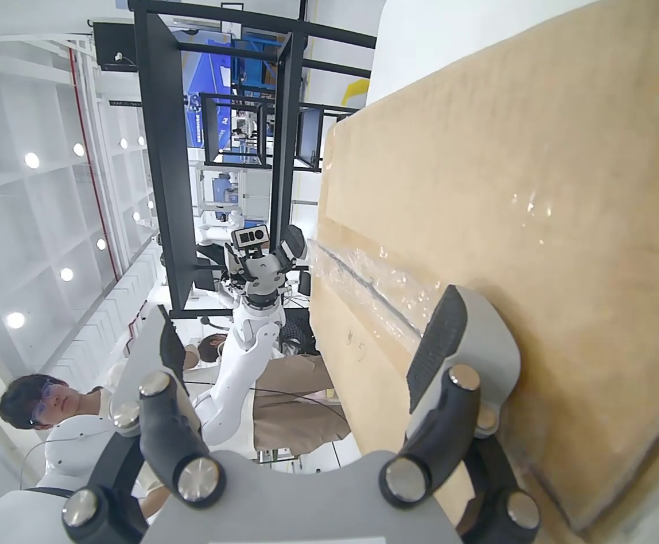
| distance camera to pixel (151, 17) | 548 mm |
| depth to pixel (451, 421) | 64 mm |
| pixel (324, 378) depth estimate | 1048 mm |
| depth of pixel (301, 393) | 1005 mm |
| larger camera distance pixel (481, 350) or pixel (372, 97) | pixel (372, 97) |
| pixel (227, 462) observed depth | 58 mm |
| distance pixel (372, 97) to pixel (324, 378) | 911 mm |
